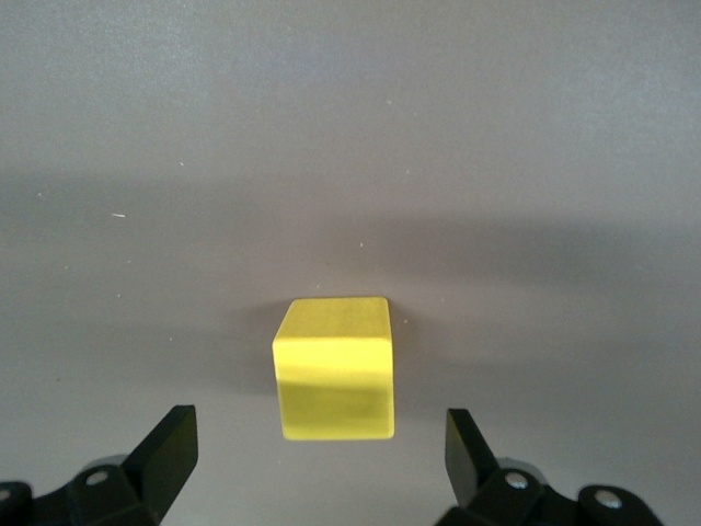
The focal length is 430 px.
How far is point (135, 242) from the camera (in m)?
0.21
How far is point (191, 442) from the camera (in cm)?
14.6
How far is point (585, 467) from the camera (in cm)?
24.1
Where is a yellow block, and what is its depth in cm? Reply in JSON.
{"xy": [334, 366], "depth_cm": 17.3}
